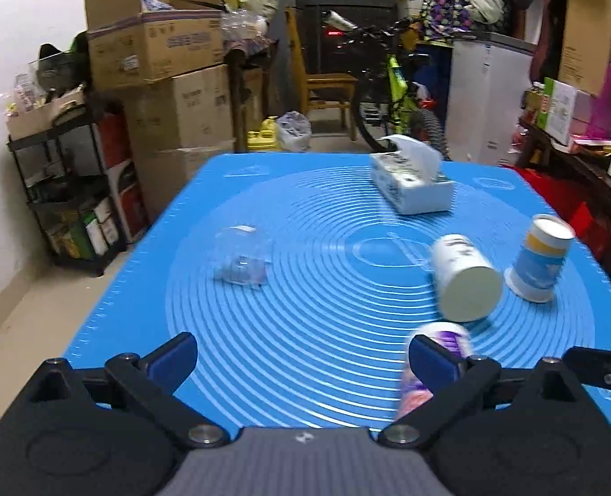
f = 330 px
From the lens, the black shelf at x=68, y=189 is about 89 centimeters away.
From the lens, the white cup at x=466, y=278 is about 27 centimeters away.
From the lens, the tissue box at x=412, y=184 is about 44 centimeters away.
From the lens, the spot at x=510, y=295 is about 33 centimeters away.
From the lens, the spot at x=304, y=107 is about 201 centimeters away.
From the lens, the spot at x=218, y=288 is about 35 centimeters away.
